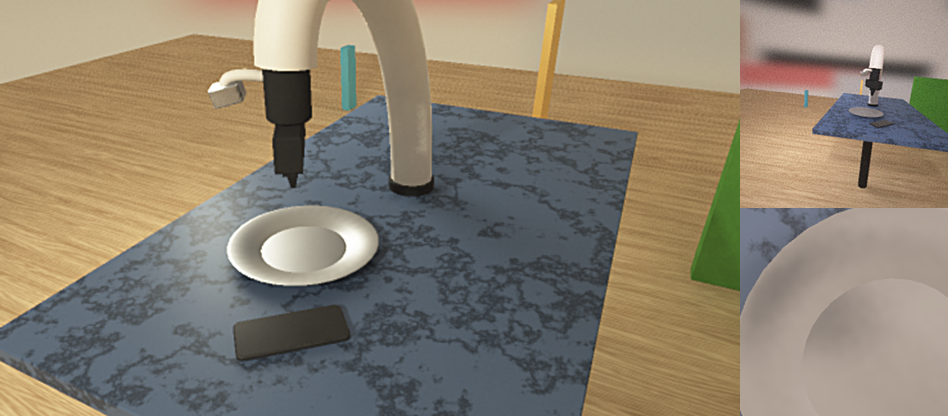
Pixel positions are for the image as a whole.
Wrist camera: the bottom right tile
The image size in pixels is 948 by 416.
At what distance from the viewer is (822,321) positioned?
26.0 cm

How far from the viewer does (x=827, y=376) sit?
26.6 cm

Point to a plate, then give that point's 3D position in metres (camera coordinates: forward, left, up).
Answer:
(896, 349), at (0.267, -0.040, -0.030)

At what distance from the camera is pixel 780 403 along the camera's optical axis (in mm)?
259

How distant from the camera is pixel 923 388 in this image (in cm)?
27.2
